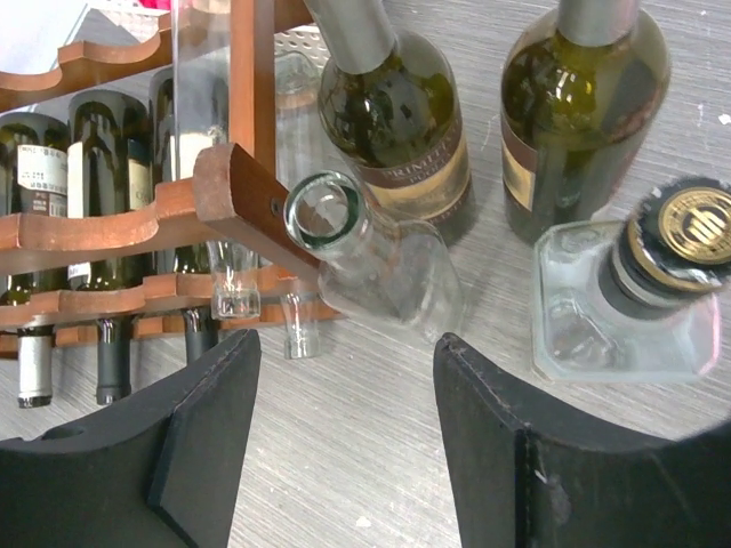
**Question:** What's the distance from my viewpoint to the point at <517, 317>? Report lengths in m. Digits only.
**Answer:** 0.394

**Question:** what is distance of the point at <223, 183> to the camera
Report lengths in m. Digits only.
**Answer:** 0.172

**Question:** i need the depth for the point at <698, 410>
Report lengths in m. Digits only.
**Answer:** 0.346

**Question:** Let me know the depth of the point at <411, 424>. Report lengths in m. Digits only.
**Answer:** 0.397

